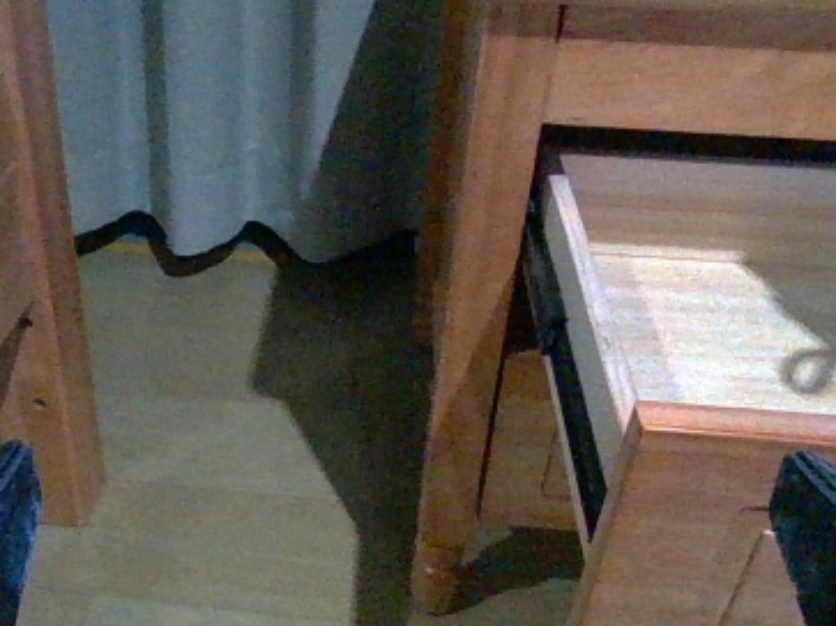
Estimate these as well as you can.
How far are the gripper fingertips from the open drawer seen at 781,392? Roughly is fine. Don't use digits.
Thirty-one centimetres.
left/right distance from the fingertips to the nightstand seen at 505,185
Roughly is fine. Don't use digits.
Nine centimetres right.
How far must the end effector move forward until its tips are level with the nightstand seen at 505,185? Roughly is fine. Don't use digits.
Thirty-six centimetres.
